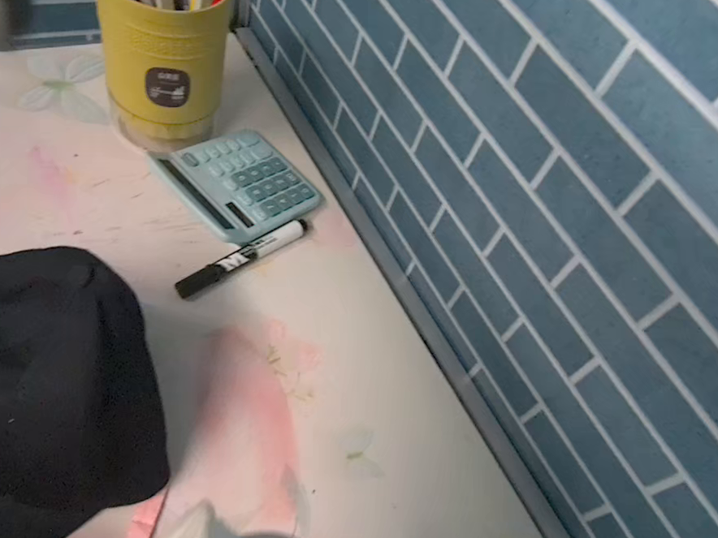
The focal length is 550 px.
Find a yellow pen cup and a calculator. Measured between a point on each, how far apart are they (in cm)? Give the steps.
Yellow pen cup: pixel (161, 38), depth ~ 47.3 cm
Calculator: pixel (238, 182), depth ~ 56.6 cm
Gap across the image ~ 10.9 cm
Depth gap = 56.6 - 47.3 = 9.3 cm
Total distance = sqrt(gap across the image**2 + depth gap**2) = sqrt(10.9**2 + 9.3**2) = 14.3 cm
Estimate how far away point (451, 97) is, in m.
0.468
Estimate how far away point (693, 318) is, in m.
0.351
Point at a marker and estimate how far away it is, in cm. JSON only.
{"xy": [244, 259], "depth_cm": 53.1}
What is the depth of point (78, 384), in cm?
33.6
